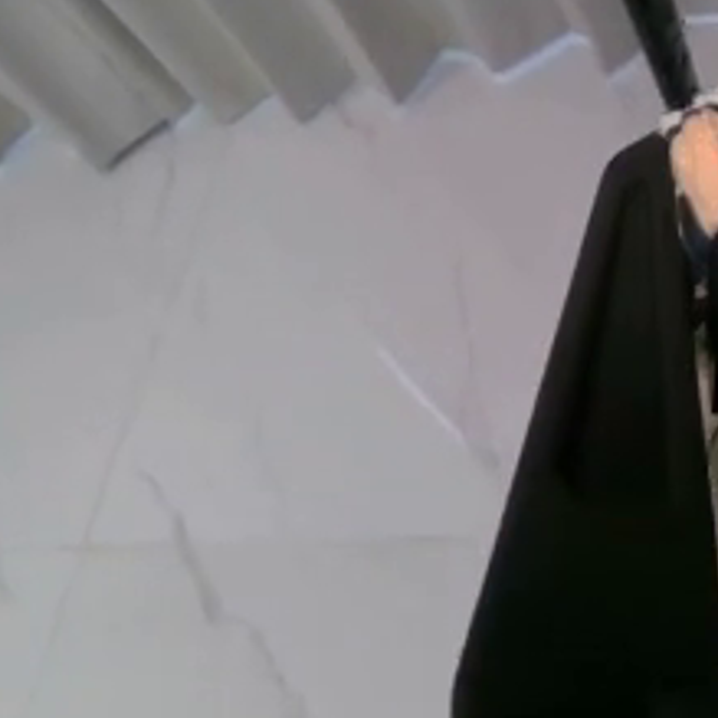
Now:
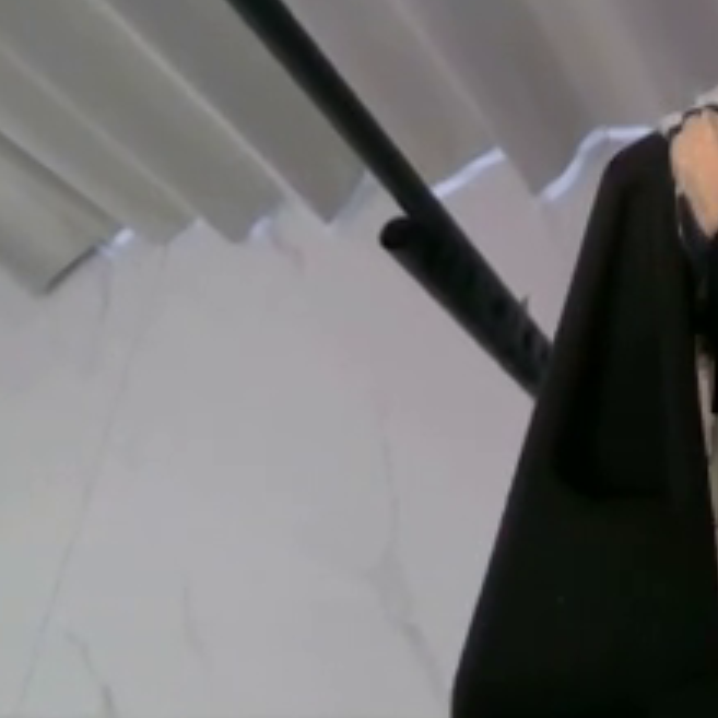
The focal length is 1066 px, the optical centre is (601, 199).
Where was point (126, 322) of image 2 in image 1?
[195, 193]
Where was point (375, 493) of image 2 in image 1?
[452, 338]
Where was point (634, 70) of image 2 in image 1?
out of view
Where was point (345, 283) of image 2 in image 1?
[420, 154]
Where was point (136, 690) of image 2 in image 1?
[209, 520]
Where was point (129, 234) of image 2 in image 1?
[199, 111]
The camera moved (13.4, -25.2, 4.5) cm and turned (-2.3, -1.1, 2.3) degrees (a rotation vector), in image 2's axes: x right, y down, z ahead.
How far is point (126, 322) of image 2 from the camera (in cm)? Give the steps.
In image 1: (195, 193)
Lens distortion: small
Without the rotation = (195, 193) rotated by (2.3, 1.1, -2.3) degrees = (217, 166)
Disparity in y = 166 - 322 = -156 px
Pixels from centre = 166 - 199 = -33 px
Depth = (focal length × move down - pixels from centre × move ahead) / disparity = (1066 × (-25.2) - (-33) × 4.5) / (-156) = (-26863.2 - (-148.5)) / (-156) = -26714.7 / (-156) = 171.2 cm
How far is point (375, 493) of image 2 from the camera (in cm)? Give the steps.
In image 1: (452, 338)
Lens distortion: small
Without the rotation = (452, 338) rotated by (2.3, 1.1, -2.3) degrees = (478, 300)
Disparity in y = 300 - 493 = -193 px
Pixels from centre = 300 - 199 = 101 px
Depth = (focal length × move down - pixels from centre × move ahead) / disparity = (1066 × (-25.2) - 101 × 4.5) / (-193) = (-26863.2 - 454.5) / (-193) = -27317.7 / (-193) = 141.5 cm
